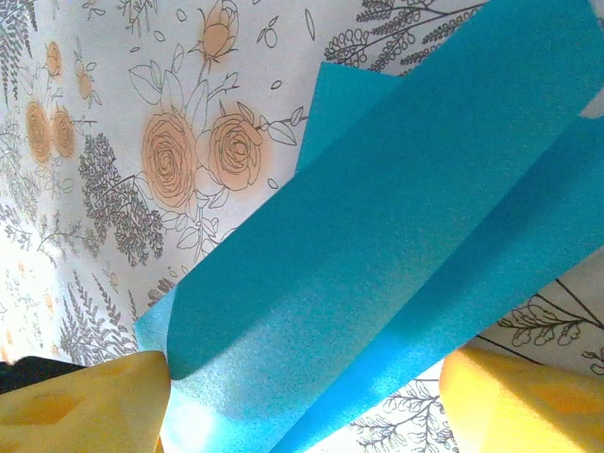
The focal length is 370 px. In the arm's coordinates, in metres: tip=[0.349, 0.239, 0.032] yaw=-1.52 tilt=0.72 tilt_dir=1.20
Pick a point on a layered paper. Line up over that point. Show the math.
Layered paper: at (396, 217)
Spot straight below the gripper: (309, 366)
Error right in the image ≈ 0.022 m
Error up in the image ≈ 0.039 m
Image right, in the arm's axes = (cos(yaw), sin(yaw)) = (cos(-1.52), sin(-1.52)) = (0.051, -0.999)
Image up, in the arm's axes = (-sin(yaw), cos(yaw)) = (0.999, 0.051)
Move = error right * image right + error up * image up = 0.022 * (0.051, -0.999) + 0.039 * (0.999, 0.051) = (0.040, -0.020) m
Goal = tip + move = (0.349, 0.239) + (0.040, -0.020) = (0.389, 0.219) m
Length of the move = sqrt(0.040^2 + (-0.020)^2) = 0.045 m
Lined up already (within 0.02 m)? 0.045 >= 0.02, so no
